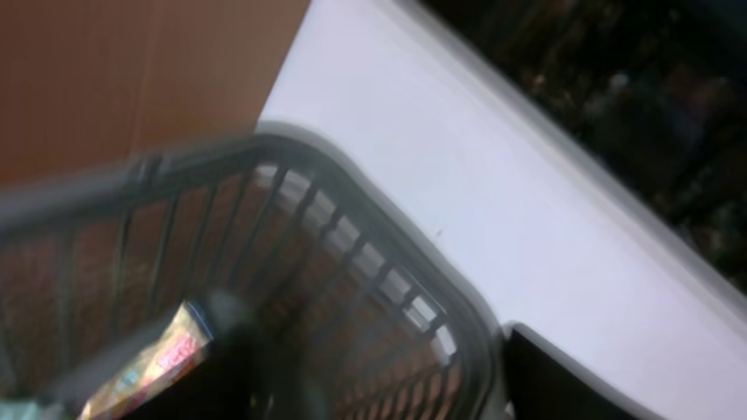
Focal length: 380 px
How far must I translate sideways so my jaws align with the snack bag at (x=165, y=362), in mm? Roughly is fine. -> 234 mm left
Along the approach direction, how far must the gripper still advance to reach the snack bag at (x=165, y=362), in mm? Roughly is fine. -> 228 mm
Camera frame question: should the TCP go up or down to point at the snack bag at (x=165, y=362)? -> down
